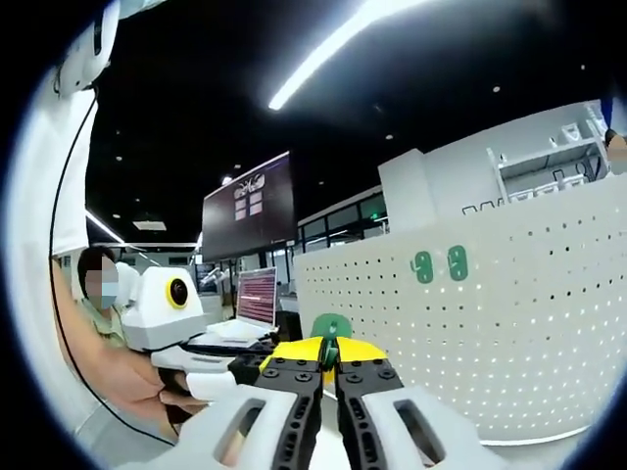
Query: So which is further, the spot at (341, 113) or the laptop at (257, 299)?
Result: The spot at (341, 113)
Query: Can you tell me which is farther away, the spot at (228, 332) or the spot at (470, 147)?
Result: The spot at (470, 147)
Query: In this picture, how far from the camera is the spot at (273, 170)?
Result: Around 73.4 cm
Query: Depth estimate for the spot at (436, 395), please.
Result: Around 22.0 cm
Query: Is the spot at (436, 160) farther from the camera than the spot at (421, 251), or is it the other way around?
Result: The spot at (436, 160)
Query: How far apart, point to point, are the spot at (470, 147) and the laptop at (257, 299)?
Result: Around 296.4 cm
